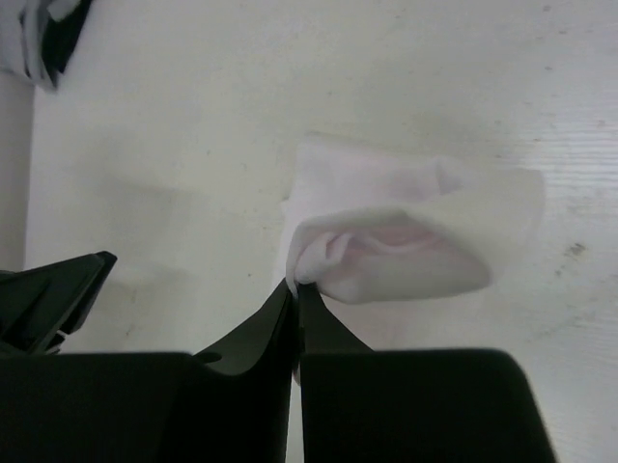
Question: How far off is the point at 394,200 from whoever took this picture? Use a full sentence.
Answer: The camera is separated from the point at 394,200 by 29.6 centimetres.

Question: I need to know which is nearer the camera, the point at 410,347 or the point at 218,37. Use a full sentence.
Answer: Of the point at 218,37 and the point at 410,347, the one nearer the lens is the point at 410,347.

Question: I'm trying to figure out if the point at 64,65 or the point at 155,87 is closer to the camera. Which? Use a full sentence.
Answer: The point at 64,65 and the point at 155,87 differ in depth, and the closer of them is the point at 155,87.

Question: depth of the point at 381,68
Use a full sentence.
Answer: In this image, the depth of the point at 381,68 is roughly 30.5 centimetres.

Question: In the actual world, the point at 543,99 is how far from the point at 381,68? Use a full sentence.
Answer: The Euclidean distance from the point at 543,99 to the point at 381,68 measures 12.0 centimetres.

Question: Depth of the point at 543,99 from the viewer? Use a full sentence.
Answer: The distance between the lens and the point at 543,99 is 24.7 centimetres.

